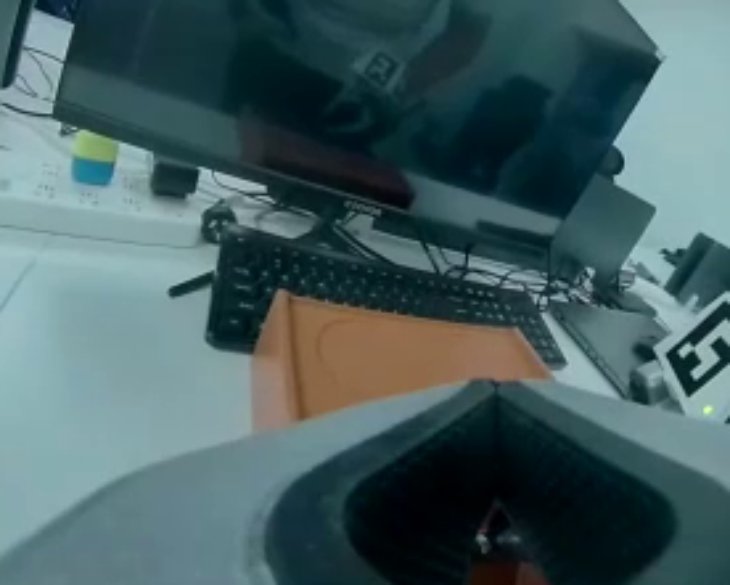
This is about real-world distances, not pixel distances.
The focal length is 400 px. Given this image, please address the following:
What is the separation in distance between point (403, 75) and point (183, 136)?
0.216 meters

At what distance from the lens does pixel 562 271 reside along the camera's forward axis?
80.0 cm

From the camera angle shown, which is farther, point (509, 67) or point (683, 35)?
point (683, 35)

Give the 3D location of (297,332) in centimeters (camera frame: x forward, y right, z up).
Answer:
(31.1, -5.0, -2.9)

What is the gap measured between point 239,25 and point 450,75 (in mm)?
210

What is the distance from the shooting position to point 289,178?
40.5 centimetres

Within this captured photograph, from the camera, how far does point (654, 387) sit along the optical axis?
0.661 ft

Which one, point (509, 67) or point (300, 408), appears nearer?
point (300, 408)

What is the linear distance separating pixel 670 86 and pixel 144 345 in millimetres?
3073

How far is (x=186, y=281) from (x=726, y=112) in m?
2.800

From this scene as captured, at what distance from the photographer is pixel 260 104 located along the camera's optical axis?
0.350 meters

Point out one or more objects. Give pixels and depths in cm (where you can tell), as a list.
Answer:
- monitor (361, 48): 33.0 cm
- container (400, 353): 33.8 cm
- power strip (83, 205)

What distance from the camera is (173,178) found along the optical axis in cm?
43.6

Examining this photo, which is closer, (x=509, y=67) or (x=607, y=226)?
(x=509, y=67)

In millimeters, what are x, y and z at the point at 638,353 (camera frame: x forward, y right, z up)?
(620, 477, -135)

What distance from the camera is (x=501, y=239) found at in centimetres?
53.8

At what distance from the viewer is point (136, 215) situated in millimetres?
407

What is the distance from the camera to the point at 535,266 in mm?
771
